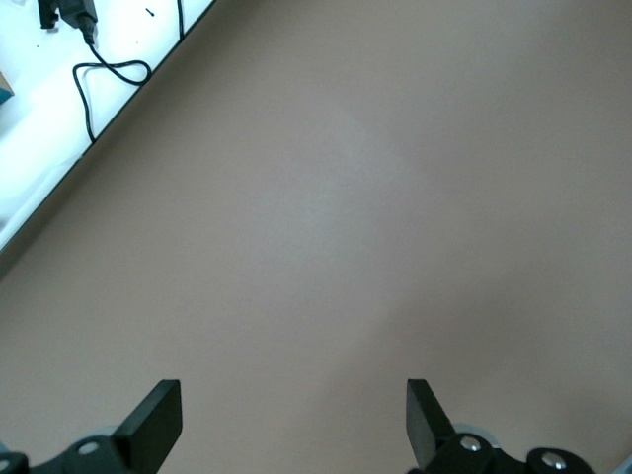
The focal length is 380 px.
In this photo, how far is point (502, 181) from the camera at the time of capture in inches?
22.21

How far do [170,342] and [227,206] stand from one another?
23.5 centimetres

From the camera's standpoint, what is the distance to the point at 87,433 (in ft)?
2.029

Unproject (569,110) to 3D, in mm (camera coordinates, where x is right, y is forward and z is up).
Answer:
(367, 557, 193)

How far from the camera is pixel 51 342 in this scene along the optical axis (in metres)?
0.629

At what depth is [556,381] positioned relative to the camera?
21.64 inches

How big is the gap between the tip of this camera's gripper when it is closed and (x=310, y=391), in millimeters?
453

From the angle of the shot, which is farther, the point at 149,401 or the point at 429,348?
the point at 429,348

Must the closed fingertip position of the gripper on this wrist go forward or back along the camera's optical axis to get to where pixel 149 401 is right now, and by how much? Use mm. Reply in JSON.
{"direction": "back", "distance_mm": 34}

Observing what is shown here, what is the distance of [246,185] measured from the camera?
60.2cm

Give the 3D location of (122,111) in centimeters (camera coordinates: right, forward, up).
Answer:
(-32.4, 62.7, 21.5)

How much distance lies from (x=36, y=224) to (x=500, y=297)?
0.754 meters

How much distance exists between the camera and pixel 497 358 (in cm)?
55.9

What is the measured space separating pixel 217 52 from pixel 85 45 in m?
0.229

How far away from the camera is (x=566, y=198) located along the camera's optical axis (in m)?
0.554

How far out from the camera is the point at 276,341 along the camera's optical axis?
0.592 m

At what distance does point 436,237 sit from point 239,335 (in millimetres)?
338

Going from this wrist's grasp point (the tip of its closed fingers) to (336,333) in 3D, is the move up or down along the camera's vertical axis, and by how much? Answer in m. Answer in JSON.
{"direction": "down", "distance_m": 0.078}

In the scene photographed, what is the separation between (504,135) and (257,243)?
1.331 feet

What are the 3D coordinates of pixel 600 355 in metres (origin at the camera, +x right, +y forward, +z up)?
(0.405, 0.544, -0.165)

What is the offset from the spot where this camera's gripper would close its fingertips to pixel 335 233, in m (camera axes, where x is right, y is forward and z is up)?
(0.035, 0.422, 0.074)

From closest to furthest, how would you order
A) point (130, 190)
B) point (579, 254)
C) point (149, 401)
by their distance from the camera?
1. point (149, 401)
2. point (579, 254)
3. point (130, 190)

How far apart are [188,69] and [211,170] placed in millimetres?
170

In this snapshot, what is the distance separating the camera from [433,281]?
22.47 inches

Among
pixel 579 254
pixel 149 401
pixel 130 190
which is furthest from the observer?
pixel 130 190

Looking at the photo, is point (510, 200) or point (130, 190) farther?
point (130, 190)

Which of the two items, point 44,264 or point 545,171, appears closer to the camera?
point 545,171
